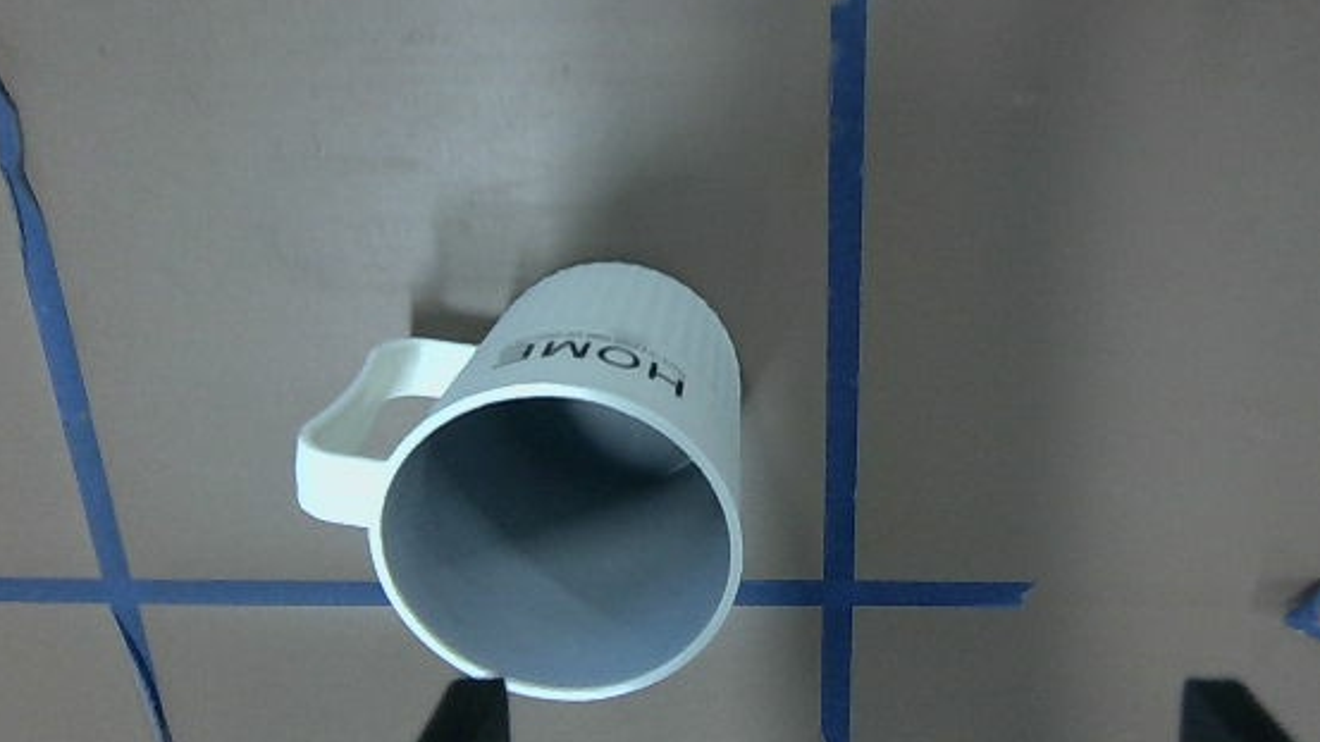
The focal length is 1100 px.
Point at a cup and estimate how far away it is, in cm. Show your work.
Location: (519, 592)
Edges: (482, 342), (625, 690)
Size in pixels = √((625 - 482)² + (690 - 342)²) = 376 px
Actual size ≈ 8.5 cm
Depth = focal length × actual size / size in pixels = 1100 × 8.5 / 376 = 24.9 cm
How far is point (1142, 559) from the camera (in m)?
0.32
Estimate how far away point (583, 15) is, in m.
0.27
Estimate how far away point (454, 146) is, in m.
0.28
